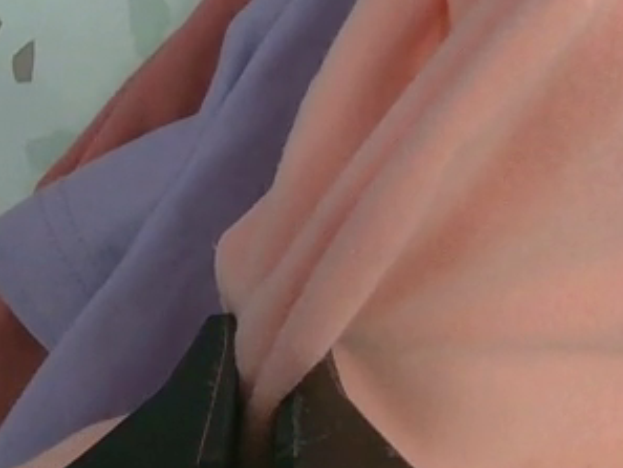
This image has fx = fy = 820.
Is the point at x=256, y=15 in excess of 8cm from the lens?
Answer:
Yes.
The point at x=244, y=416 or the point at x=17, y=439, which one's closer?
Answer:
point at x=244, y=416
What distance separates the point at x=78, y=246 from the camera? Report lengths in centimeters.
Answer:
20.2
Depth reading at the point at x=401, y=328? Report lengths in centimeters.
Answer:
14.2
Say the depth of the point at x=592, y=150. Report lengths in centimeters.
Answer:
13.9
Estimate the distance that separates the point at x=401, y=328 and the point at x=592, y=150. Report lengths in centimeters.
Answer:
4.5
